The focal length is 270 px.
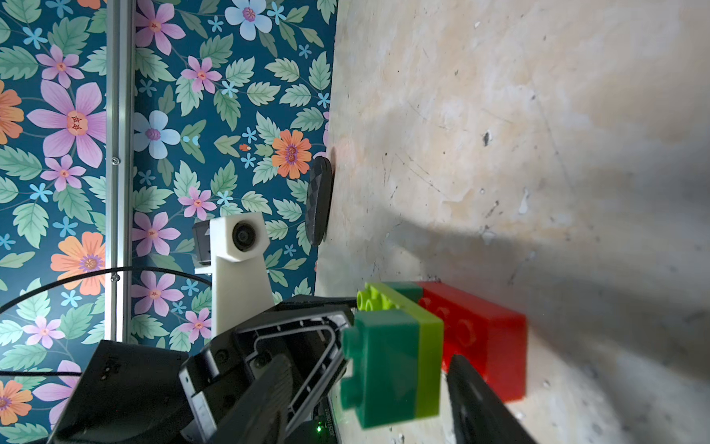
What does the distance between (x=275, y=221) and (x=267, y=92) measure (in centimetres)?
27.0

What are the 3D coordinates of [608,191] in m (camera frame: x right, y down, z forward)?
(0.078, -0.009, 0.081)

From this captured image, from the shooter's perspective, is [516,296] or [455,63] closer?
[516,296]

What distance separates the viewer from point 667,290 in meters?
0.068

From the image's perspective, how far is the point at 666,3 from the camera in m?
0.070

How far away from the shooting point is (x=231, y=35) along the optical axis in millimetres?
562

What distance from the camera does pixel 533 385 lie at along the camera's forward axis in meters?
0.102

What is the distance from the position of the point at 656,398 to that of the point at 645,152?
0.202ft

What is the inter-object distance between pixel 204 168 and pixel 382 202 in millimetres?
495

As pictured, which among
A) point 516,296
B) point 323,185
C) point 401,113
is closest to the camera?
point 516,296

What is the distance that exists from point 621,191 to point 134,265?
748 millimetres

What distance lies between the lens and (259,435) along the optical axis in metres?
0.073

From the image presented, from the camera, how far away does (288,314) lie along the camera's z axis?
0.150 meters

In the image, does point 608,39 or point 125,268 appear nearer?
point 608,39

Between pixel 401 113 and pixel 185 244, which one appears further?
pixel 185 244

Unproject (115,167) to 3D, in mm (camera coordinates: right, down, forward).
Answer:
(-449, -96, 514)

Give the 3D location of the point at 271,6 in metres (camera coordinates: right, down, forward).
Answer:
(-0.178, -0.431, 0.571)

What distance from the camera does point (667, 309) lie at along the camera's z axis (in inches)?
2.67

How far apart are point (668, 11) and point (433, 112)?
0.372 ft

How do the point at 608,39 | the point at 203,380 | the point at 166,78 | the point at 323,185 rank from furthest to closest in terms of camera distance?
the point at 166,78
the point at 323,185
the point at 203,380
the point at 608,39

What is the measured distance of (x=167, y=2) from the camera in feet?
1.723

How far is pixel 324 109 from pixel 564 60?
588 mm

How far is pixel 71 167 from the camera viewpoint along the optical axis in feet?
1.710
